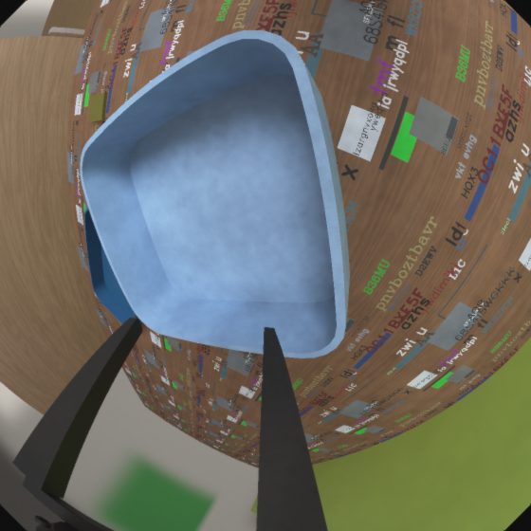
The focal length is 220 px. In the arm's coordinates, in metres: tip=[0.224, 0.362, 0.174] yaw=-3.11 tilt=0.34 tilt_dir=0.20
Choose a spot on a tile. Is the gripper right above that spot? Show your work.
Tile: at (98, 107)
Going straight down, the gripper lands at: (277, 236)
Error right in the picture ≈ -0.311 m
Error up in the picture ≈ 0.204 m
Picture right, in the arm's axes = (cos(yaw), sin(yaw)) = (cos(-3.11), sin(-3.11)) = (-1.000, -0.032)
Picture up, in the arm's axes = (-sin(yaw), cos(yaw)) = (0.032, -1.000)
Move = error right × picture right + error up × picture up = -0.311 × (-1.000, -0.032) + 0.204 × (0.032, -1.000) = (0.318, -0.194) m
Target = tip + move = (0.224, 0.362) + (0.318, -0.194) = (0.542, 0.168) m
Distance to move = √(0.318² + (-0.194)²) = 0.373 m
Lined up (within 0.02 m)? 0.373 ≥ 0.02, so no
